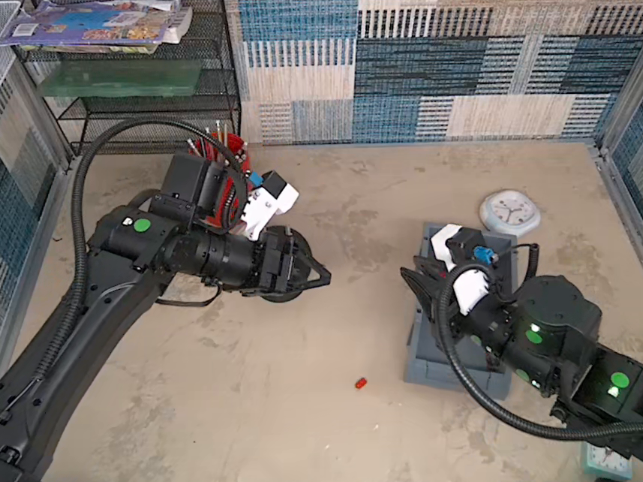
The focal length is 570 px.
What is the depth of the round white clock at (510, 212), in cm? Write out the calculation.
Opposite edges: (479, 208), (541, 215)
Actual span ≈ 11.6 cm
Span in the image = √((541 − 479)² + (215 − 208)²) = 62 px
Distance from the camera = focal length × actual span ÷ span in the image = 570 × 11.6 ÷ 62 = 106.6 cm
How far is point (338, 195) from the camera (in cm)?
115.6
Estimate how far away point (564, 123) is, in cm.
124.6
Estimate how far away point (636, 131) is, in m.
1.170
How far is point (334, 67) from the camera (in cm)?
112.5
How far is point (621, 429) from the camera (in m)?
0.505
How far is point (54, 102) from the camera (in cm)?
115.9
